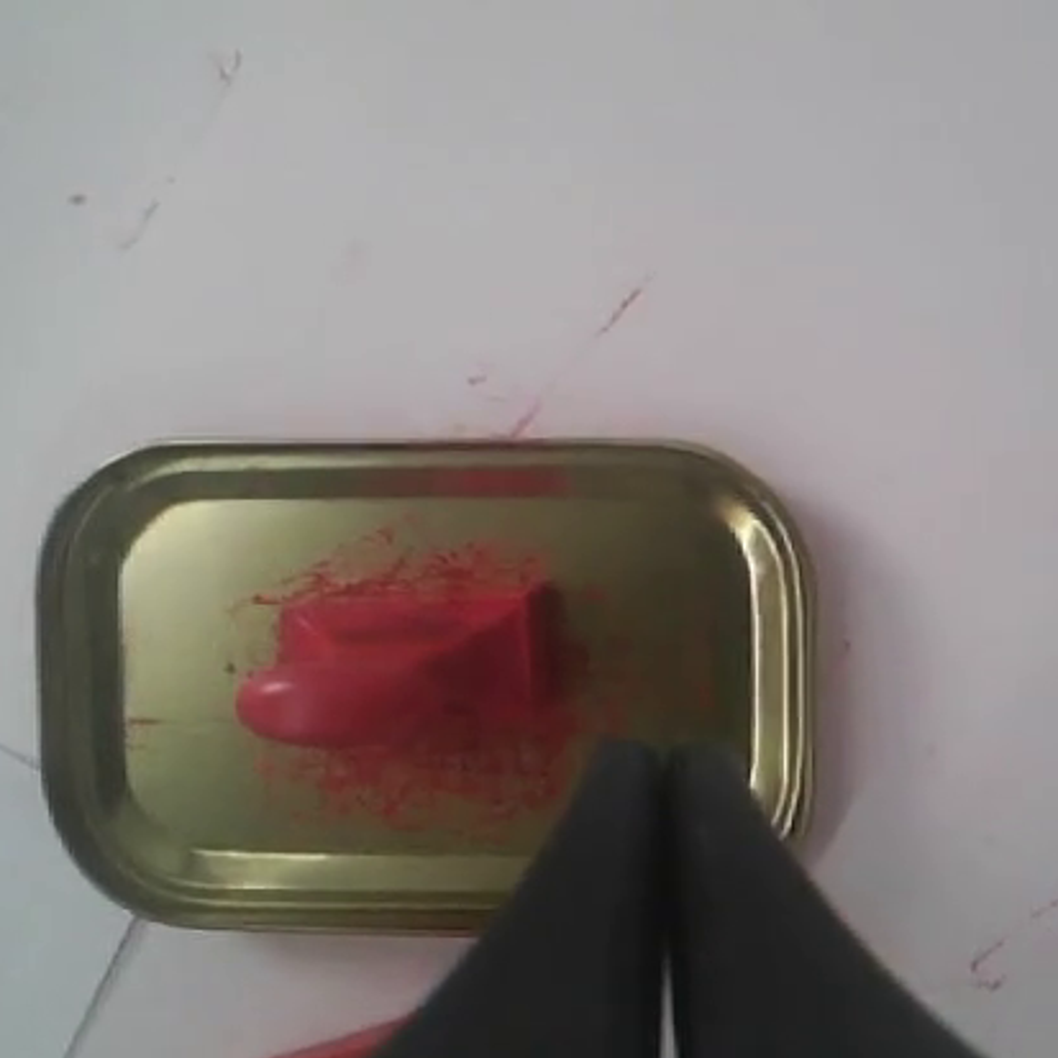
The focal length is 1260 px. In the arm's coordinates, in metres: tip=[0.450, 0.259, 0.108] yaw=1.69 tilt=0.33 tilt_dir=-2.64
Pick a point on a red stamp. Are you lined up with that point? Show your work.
Red stamp: pixel (400, 662)
Spot straight below the gripper: (708, 715)
Offset right in the image ≈ -0.053 m
Offset up in the image ≈ 0.007 m
Image right, in the arm's axes = (cos(yaw), sin(yaw)) = (cos(1.69), sin(1.69)) = (-0.119, 0.993)
Image up, in the arm's axes = (-sin(yaw), cos(yaw)) = (-0.993, -0.119)
Move = offset right × image right + offset up × image up = -0.053 × (-0.119, 0.993) + 0.007 × (-0.993, -0.119) = (-0.001, -0.053) m
New position = tip + move = (0.450, 0.259) + (-0.001, -0.053) = (0.449, 0.206) m
Length of the move = √((-0.001)² + (-0.053)²) = 0.053 m
Lined up (within 0.02 m)? 0.053 ≥ 0.02, so no
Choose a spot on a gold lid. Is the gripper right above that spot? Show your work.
Gold lid: pixel (695, 552)
Spot straight below the gripper: (708, 715)
Offset right in the image ≈ -0.003 m
Offset up in the image ≈ 0.029 m
Image right, in the arm's axes = (cos(yaw), sin(yaw)) = (cos(1.69), sin(1.69)) = (-0.119, 0.993)
Image up, in the arm's axes = (-sin(yaw), cos(yaw)) = (-0.993, -0.119)
Move = offset right × image right + offset up × image up = -0.003 × (-0.119, 0.993) + 0.029 × (-0.993, -0.119) = (-0.028, -0.006) m
New position = tip + move = (0.450, 0.259) + (-0.028, -0.006) = (0.422, 0.253) m
Length of the move = √((-0.028)² + (-0.006)²) = 0.029 m
Lined up (within 0.02 m)? 0.029 ≥ 0.02, so no
